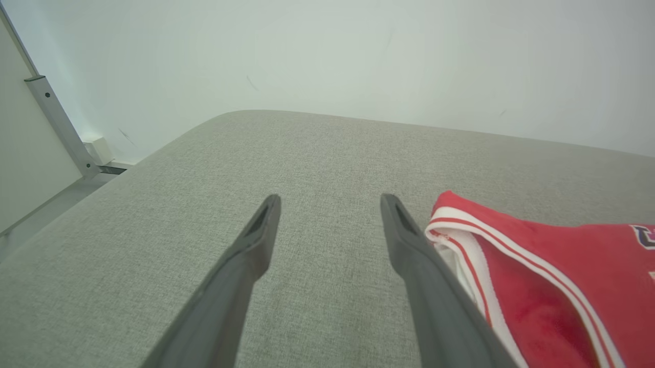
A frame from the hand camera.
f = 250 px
Q: what is distance between the metal frame post seen at x=56, y=123 and the surface at x=64, y=231
Options: 29.6 centimetres | 14.2 centimetres | 61.6 centimetres
A: 61.6 centimetres
Q: Estimate the distance that separates the surface at x=395, y=89 and the surface at x=585, y=288.
Options: 101.3 centimetres | 51.2 centimetres
A: 51.2 centimetres
Q: I'm checking: the metal frame post seen at x=56, y=123 further than 100 centimetres from the camera?
Options: Yes | No
A: No
Q: Who's closer to the camera, the surface at x=395, y=89 or the surface at x=337, y=149?
Options: the surface at x=337, y=149 | the surface at x=395, y=89
A: the surface at x=337, y=149
